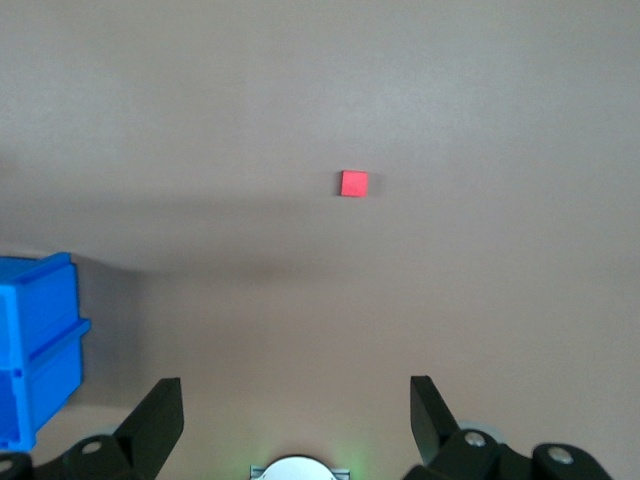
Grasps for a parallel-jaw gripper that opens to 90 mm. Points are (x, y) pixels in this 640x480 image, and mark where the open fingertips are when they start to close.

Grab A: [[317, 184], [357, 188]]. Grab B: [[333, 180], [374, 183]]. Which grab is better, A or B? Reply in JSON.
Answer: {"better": "B", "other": "finger_hits_object"}

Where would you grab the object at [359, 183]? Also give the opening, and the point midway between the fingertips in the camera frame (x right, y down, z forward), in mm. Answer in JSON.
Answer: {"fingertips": [[335, 181], [372, 184]], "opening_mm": 57, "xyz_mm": [47, -88, 587]}

